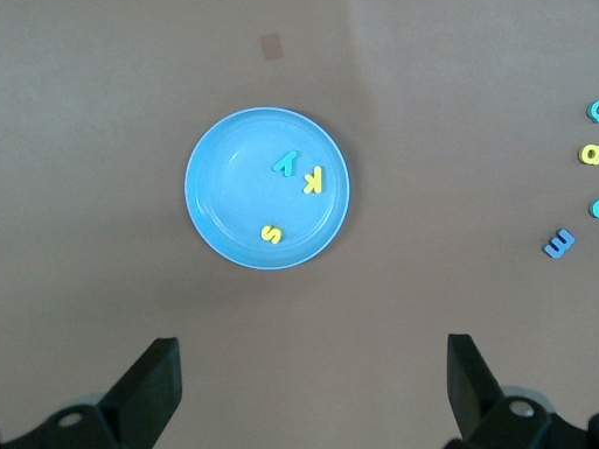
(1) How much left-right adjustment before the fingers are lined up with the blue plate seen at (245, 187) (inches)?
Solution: Left: 4.5 in
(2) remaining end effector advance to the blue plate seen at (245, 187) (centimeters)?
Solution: 40.1 cm
